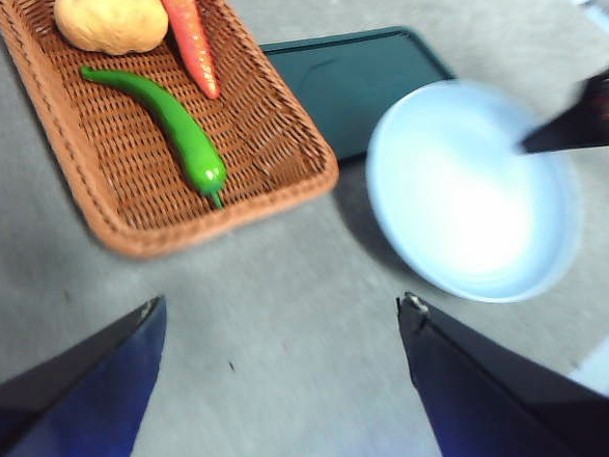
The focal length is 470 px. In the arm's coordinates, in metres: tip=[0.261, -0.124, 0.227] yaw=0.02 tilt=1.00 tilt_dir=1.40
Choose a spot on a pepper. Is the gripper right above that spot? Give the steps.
Pepper: at (169, 123)
Spot straight below the gripper: (193, 445)
Offset right in the image ≈ -0.050 m
Offset up in the image ≈ 0.224 m
Image right, in the arm's axes = (cos(yaw), sin(yaw)) = (cos(0.02), sin(0.02)) = (1.000, 0.020)
Image up, in the arm's axes = (-sin(yaw), cos(yaw)) = (-0.020, 1.000)
Move = offset right · image right + offset up · image up = -0.050 · (1.000, 0.020) + 0.224 · (-0.020, 1.000) = (-0.054, 0.223) m
New position = tip + move = (0.261, -0.124) + (-0.054, 0.223) = (0.207, 0.099) m
Distance to move = √((-0.054)² + 0.223²) = 0.229 m
Lined up (within 0.02 m)? 0.229 ≥ 0.02, so no
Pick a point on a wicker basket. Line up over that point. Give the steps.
Wicker basket: at (101, 204)
Spot straight below the gripper: (193, 445)
Offset right in the image ≈ -0.079 m
Offset up in the image ≈ 0.121 m
Image right, in the arm's axes = (cos(yaw), sin(yaw)) = (cos(0.02), sin(0.02)) = (1.000, 0.020)
Image up, in the arm's axes = (-sin(yaw), cos(yaw)) = (-0.020, 1.000)
Move = offset right · image right + offset up · image up = -0.079 · (1.000, 0.020) + 0.121 · (-0.020, 1.000) = (-0.081, 0.119) m
New position = tip + move = (0.261, -0.124) + (-0.081, 0.119) = (0.180, -0.005) m
Distance to move = √((-0.081)² + 0.119²) = 0.144 m
Lined up before moving (within 0.02 m)? 0.144 ≥ 0.02, so no
